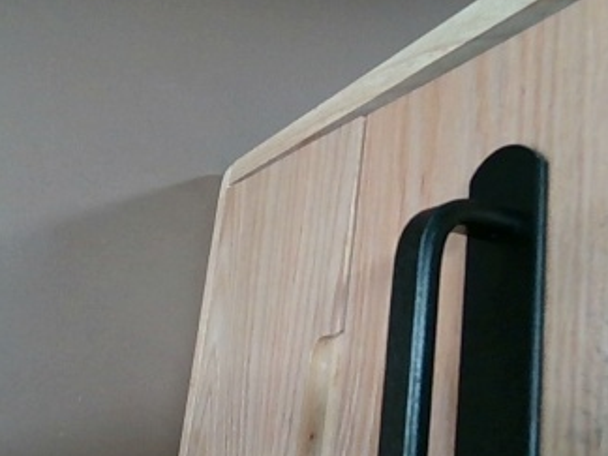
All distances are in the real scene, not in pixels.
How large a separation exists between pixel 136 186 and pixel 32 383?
0.420 feet

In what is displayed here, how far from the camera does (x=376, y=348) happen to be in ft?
0.841

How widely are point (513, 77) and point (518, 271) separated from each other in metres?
0.061

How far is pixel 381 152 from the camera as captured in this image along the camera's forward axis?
281mm

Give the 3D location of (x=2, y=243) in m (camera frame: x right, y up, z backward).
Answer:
(-0.165, -0.008, -0.383)

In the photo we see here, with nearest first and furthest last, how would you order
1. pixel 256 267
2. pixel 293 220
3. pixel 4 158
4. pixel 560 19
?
pixel 560 19, pixel 293 220, pixel 256 267, pixel 4 158

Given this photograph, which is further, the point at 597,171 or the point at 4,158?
the point at 4,158

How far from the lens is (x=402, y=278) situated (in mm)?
196

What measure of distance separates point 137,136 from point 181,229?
0.062 m

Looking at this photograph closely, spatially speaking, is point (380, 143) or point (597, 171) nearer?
point (597, 171)

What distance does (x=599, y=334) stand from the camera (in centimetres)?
17.6

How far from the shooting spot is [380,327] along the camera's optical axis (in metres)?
0.257

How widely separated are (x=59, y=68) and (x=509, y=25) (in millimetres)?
278

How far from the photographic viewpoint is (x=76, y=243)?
402 mm

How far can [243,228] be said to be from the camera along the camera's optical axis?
0.391 metres

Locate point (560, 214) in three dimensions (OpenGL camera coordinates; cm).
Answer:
(6.4, 0.3, -19.5)

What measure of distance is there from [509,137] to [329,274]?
0.331 feet

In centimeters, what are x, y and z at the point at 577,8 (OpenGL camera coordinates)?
(7.2, 5.9, -20.6)

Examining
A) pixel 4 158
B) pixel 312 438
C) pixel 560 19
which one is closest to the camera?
pixel 560 19

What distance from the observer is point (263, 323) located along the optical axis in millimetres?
341

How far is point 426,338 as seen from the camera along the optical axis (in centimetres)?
18.9

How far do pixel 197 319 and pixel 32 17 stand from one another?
0.202m

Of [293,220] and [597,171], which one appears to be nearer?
[597,171]
